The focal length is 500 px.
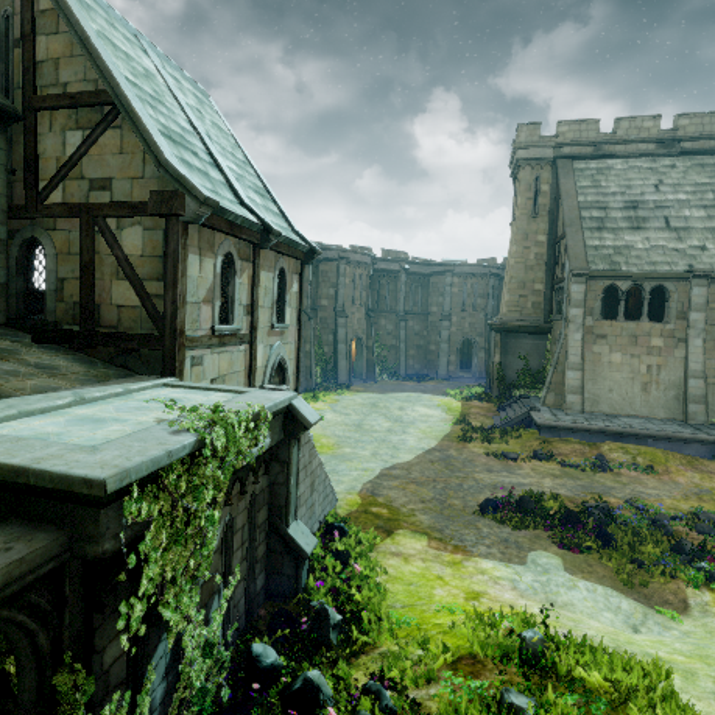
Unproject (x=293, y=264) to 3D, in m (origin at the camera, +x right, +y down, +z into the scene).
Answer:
(-2.30, -3.31, 17.28)

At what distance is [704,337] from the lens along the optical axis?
2359 centimetres

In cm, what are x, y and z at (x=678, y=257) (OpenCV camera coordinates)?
(1477, -470, 2430)

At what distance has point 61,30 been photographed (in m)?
10.2

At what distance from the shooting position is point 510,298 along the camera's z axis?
30609 mm

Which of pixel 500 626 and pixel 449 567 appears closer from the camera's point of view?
pixel 500 626

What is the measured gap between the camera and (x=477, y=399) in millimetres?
31801

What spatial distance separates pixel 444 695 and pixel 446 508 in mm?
7948

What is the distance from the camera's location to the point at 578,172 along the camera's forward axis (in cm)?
2890

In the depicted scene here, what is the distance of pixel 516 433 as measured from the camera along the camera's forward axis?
22581 mm

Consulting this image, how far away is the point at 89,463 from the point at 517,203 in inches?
1192

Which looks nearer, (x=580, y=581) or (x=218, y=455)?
(x=218, y=455)

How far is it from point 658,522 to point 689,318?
515 inches

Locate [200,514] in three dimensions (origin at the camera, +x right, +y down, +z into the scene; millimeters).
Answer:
(-1919, 1889, 5959)

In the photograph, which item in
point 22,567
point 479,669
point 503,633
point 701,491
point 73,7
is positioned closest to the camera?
point 22,567

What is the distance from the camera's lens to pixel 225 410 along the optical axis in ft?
23.3

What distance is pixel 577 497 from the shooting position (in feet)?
52.9

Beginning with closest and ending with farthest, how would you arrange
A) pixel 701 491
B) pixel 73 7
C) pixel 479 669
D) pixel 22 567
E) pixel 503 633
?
pixel 22 567 → pixel 479 669 → pixel 503 633 → pixel 73 7 → pixel 701 491

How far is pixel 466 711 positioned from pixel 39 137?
13.2 m

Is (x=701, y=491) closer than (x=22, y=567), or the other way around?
(x=22, y=567)

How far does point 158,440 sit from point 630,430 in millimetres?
20503

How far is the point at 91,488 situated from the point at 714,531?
1524 cm

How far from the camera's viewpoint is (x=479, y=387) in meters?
36.5
